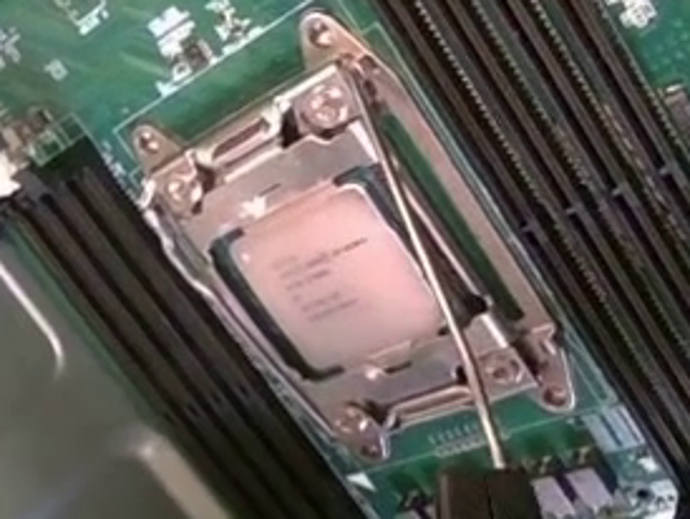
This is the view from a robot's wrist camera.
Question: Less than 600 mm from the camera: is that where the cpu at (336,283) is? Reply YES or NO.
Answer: YES

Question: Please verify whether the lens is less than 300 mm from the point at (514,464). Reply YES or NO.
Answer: YES

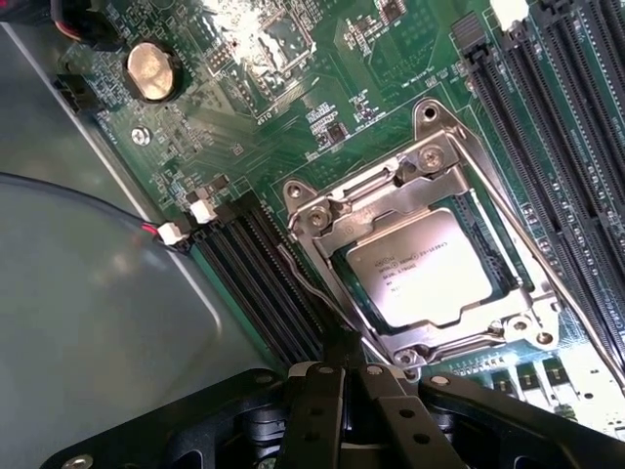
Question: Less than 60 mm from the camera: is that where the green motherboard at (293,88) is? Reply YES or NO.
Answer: NO

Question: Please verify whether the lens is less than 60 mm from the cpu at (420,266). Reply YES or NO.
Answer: NO

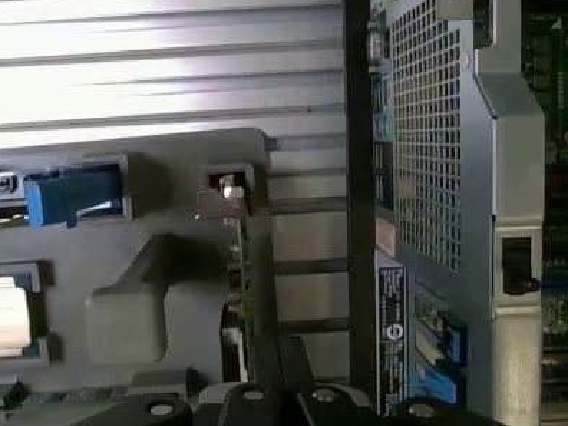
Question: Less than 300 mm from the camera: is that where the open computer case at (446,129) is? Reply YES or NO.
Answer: YES

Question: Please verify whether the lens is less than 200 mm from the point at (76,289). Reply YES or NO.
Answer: NO

